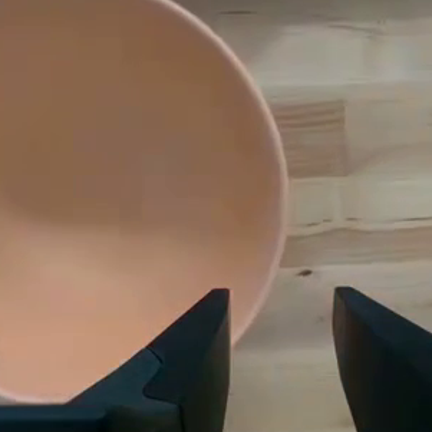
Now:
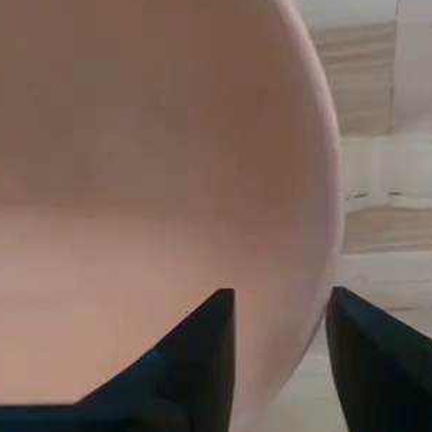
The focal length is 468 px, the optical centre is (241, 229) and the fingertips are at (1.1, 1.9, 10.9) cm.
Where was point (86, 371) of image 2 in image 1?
[110, 353]
